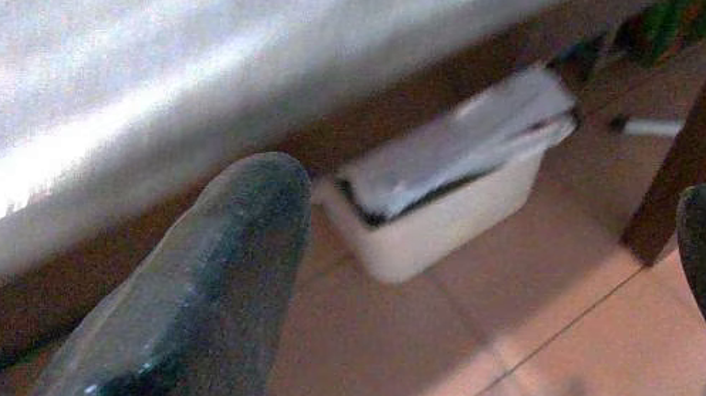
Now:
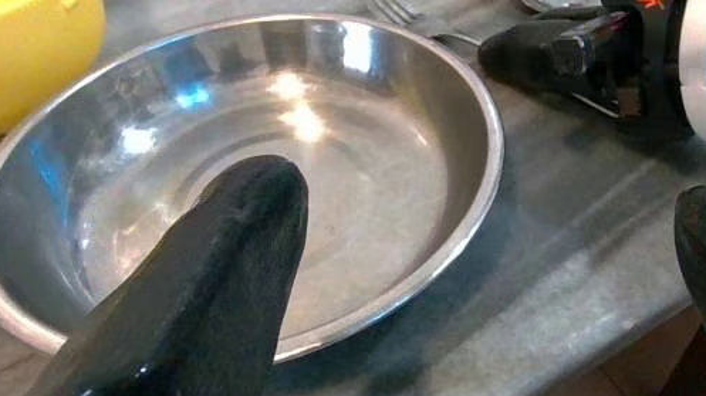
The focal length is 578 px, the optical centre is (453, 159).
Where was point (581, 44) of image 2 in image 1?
out of view
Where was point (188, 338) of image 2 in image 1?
on the gripper
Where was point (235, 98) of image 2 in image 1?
out of view
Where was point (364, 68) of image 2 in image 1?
out of view
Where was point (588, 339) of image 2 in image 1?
out of view
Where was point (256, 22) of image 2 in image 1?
out of view
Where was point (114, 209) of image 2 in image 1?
out of view
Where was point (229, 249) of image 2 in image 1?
on the gripper
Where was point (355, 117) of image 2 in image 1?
out of view
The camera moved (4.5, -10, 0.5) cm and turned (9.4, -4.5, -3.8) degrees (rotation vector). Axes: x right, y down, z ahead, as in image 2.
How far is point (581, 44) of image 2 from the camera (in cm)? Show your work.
Match in image 1: out of view, so can't triangulate
Depth by eye ≈ 17.8 cm
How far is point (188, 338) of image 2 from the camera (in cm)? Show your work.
Match in image 1: it moves with the camera, so can't triangulate
Depth by eye ≈ 5.9 cm
